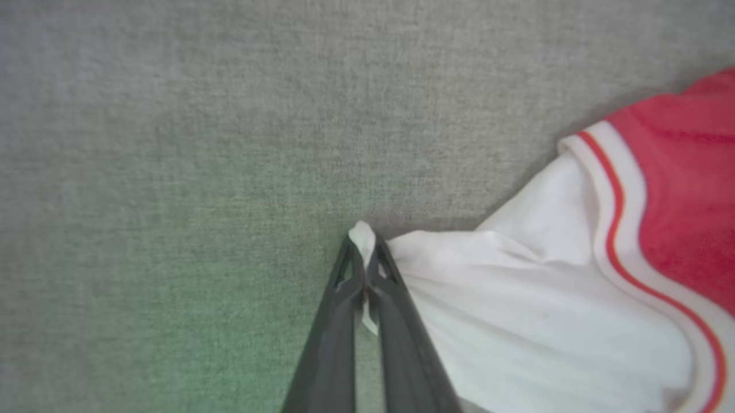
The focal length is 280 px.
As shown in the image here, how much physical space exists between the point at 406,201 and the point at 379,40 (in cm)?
5.3

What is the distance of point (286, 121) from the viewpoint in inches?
3.43

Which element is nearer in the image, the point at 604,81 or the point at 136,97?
the point at 136,97

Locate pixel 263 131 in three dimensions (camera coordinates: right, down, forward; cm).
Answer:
(-3.2, -2.1, 8.6)

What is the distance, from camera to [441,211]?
0.098 metres

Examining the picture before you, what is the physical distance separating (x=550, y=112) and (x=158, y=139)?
13.0 centimetres

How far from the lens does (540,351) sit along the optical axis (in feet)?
0.356

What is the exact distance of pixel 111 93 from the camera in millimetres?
79

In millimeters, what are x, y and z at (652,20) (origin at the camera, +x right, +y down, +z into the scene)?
(114, -71, 103)

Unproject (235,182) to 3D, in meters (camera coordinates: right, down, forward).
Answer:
(-0.040, -0.005, 0.087)

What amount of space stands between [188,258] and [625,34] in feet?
0.578

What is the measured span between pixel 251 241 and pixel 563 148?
11.3cm

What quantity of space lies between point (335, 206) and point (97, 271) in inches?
3.04

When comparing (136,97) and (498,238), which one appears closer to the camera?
(136,97)

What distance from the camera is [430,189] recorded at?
0.096 meters

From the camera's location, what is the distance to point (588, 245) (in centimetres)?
10.8

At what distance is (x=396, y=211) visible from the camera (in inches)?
3.75

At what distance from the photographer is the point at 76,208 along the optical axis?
0.081m

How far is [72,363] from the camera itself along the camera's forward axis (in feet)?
0.288

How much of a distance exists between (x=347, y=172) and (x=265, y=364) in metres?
0.072
